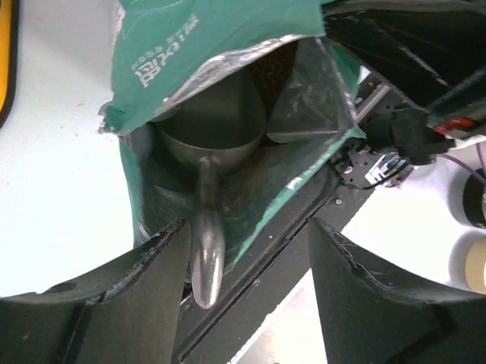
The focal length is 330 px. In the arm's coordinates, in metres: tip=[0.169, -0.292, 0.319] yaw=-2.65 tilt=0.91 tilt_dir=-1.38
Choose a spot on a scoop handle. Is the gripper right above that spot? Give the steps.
Scoop handle: pixel (207, 230)
Spot straight below the gripper: (225, 215)
Error right in the picture ≈ -0.013 m
Error up in the picture ≈ -0.007 m
Picture right, in the arm's axes = (cos(yaw), sin(yaw)) = (cos(-2.65), sin(-2.65)) = (-0.882, -0.472)
Picture up, in the arm's axes = (-sin(yaw), cos(yaw)) = (0.472, -0.882)
Move = error right * picture right + error up * picture up = -0.013 * (-0.882, -0.472) + (-0.007) * (0.472, -0.882) = (0.008, 0.012) m
Target = tip + move = (0.169, -0.292) + (0.008, 0.012) = (0.177, -0.280) m
Length of the move = sqrt(0.008^2 + 0.012^2) = 0.014 m
Lined up (within 0.02 m)? 0.014 < 0.02, so yes
